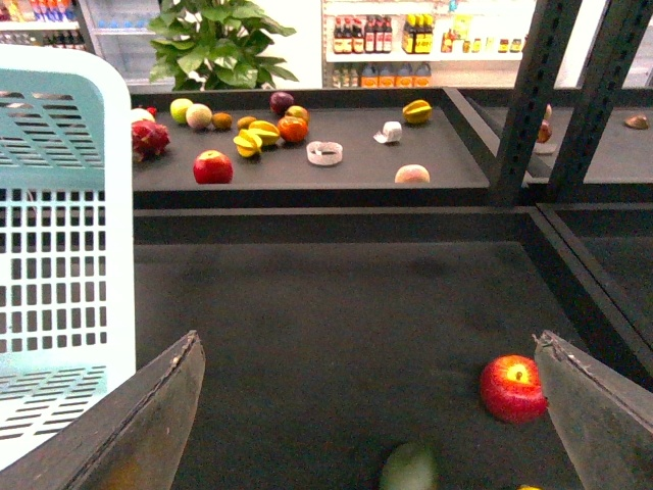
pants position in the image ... not in the image
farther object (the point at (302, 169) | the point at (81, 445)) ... the point at (302, 169)
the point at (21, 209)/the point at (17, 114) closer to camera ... the point at (17, 114)
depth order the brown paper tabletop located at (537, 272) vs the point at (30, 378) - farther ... can't see any brown paper tabletop
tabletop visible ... Y
